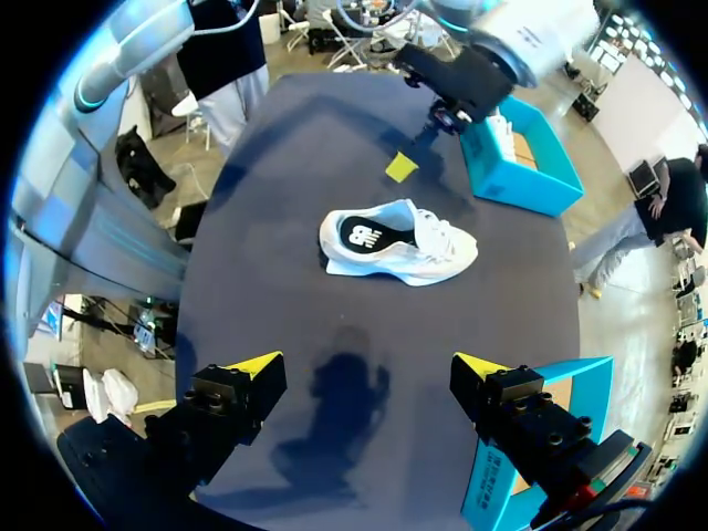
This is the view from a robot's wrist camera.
Judging from the image, how far is the spot at (x=414, y=233) from the spot at (x=226, y=220) in m? Digits only.
0.403
Judging from the image, how far is the spot at (x=176, y=202) from the spot at (x=501, y=239) in m? Digits only.
2.010
Judging from the image, how far is the spot at (x=302, y=195) from the spot at (x=217, y=347) in m? Digits only.
0.363
What's the distance to the spot at (x=533, y=319) from the camera position in m? Digits only.
0.425
What distance separates the spot at (x=217, y=347) from the camera in m? Digits only.
0.366
How much farther away does the spot at (x=176, y=202) sit than the spot at (x=501, y=239) in m? Digits only.
0.798
